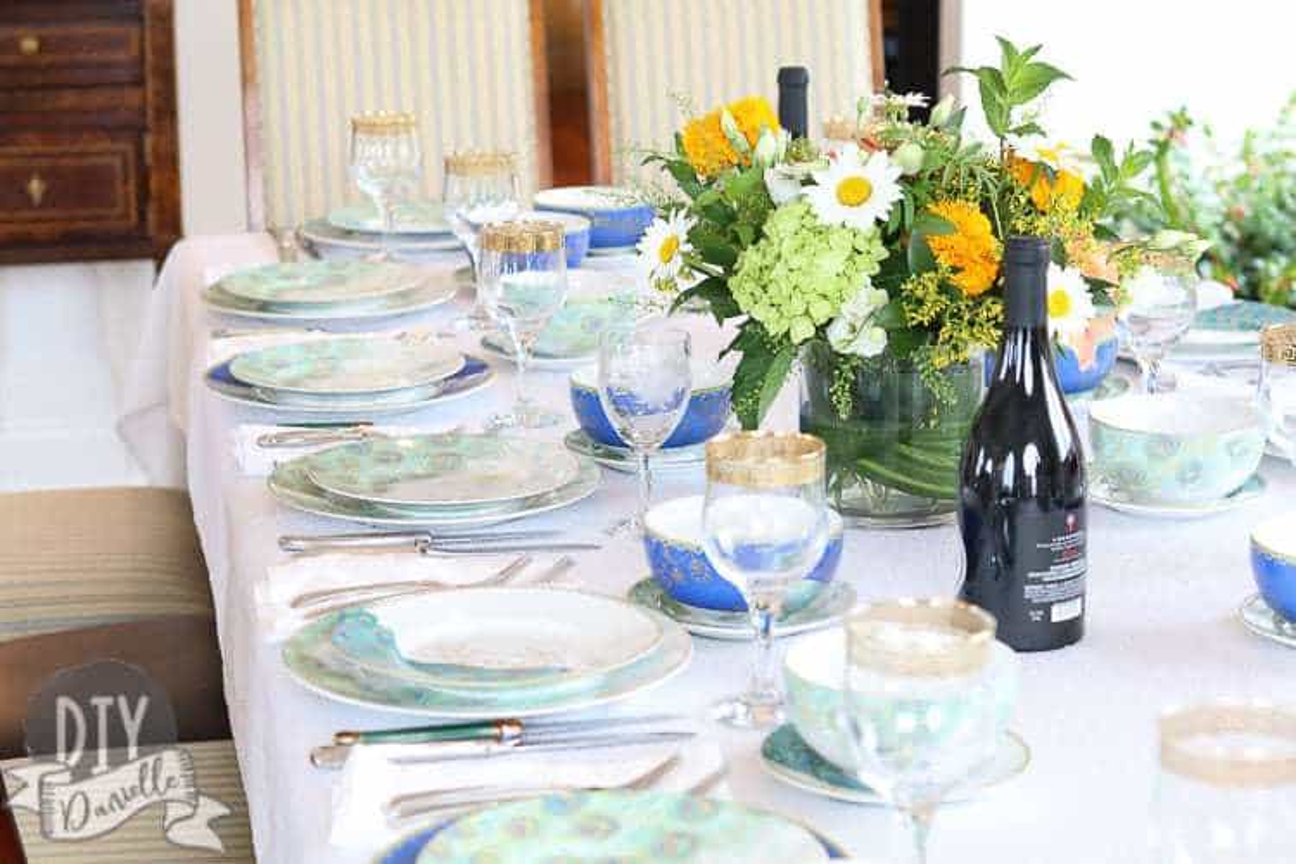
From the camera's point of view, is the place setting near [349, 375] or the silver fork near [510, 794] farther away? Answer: place setting
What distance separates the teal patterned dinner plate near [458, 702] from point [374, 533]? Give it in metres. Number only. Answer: 0.426
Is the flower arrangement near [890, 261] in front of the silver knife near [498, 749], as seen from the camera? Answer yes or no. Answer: no
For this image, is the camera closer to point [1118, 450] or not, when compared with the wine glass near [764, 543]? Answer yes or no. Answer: no
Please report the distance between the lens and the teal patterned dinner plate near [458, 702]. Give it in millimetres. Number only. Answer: 2091
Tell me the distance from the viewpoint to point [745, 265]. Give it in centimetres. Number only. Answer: 242.7
